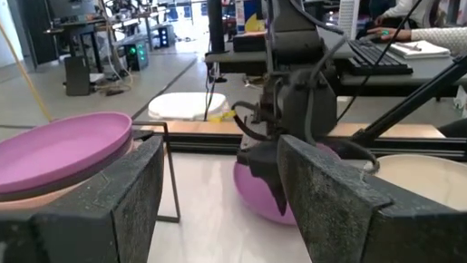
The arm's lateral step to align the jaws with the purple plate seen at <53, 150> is 0.200 m to the left.
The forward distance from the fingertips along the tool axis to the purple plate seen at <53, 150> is 0.244 m.
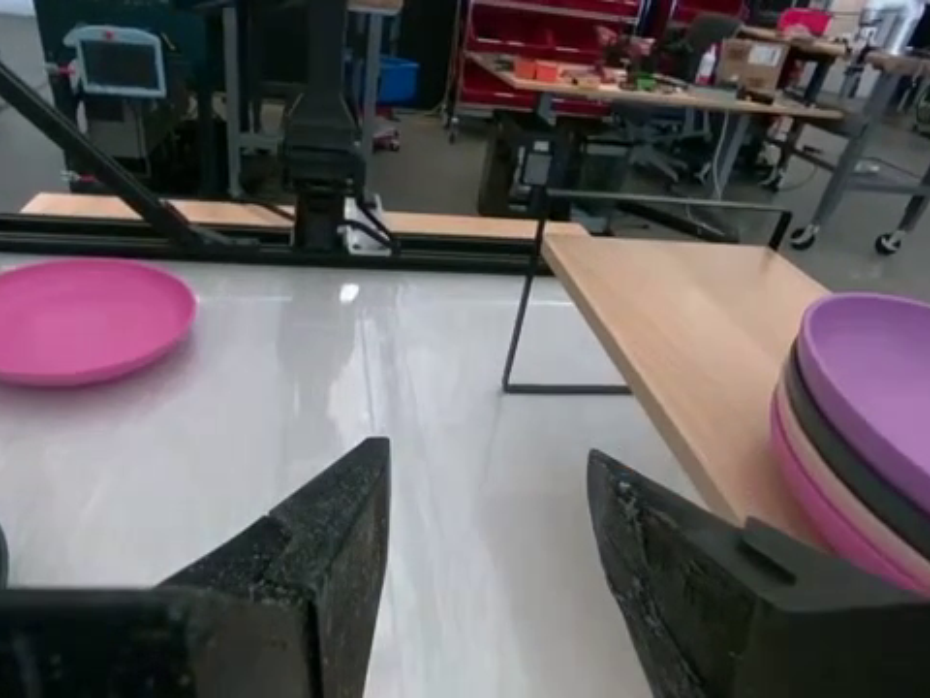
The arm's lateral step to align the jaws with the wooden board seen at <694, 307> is 0.162 m to the right.
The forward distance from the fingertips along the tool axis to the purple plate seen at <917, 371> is 0.182 m.
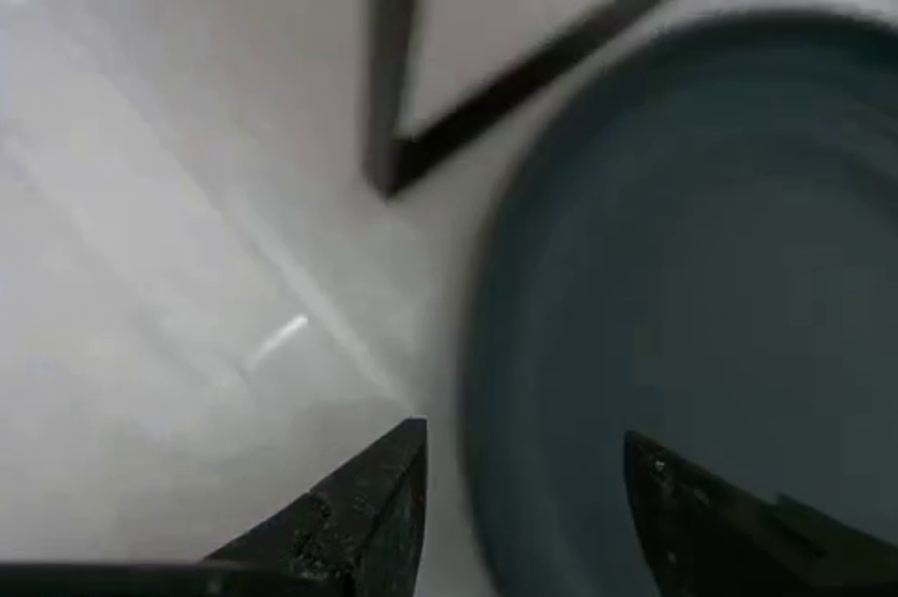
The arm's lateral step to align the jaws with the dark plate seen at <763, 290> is 0.078 m to the right.
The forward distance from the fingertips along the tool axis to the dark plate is 0.072 m.
